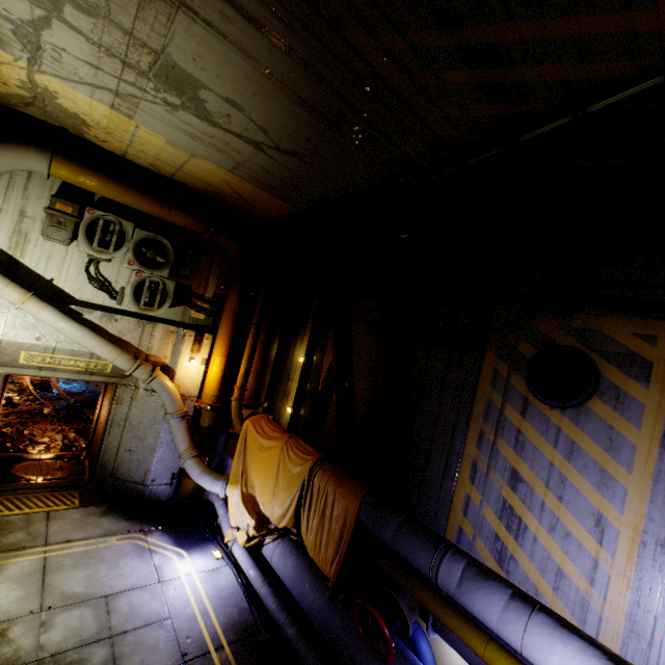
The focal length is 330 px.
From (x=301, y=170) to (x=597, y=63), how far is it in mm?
3910

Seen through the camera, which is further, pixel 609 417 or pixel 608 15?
pixel 609 417

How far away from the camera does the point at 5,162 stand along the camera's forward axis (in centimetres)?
547

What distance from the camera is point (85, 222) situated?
6207 mm

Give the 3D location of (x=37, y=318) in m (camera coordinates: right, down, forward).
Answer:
(-5.34, -0.25, 6.03)

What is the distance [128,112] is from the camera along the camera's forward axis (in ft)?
16.4

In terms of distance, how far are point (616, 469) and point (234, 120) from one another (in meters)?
6.47

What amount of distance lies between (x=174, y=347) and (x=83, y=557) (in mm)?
4076

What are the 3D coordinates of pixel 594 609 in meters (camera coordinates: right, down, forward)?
(2.93, 3.09, 3.71)

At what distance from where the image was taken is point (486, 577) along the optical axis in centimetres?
361

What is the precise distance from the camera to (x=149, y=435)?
7.64 meters

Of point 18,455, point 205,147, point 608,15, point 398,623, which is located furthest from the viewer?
point 18,455

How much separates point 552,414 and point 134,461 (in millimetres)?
8315

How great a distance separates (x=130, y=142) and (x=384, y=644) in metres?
8.84

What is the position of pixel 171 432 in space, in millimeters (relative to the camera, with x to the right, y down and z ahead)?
(-3600, 2249, 7457)

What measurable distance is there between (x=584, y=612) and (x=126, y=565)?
22.0 feet

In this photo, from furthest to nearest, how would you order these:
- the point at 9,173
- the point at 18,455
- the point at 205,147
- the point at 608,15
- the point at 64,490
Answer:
the point at 18,455 → the point at 64,490 → the point at 9,173 → the point at 205,147 → the point at 608,15

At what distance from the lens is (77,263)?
6.69 meters

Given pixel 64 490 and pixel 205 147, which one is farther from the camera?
pixel 64 490

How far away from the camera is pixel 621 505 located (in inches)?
146

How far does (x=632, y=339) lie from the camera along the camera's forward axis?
12.9 ft

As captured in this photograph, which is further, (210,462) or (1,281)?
(210,462)

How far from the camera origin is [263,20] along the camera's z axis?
298cm
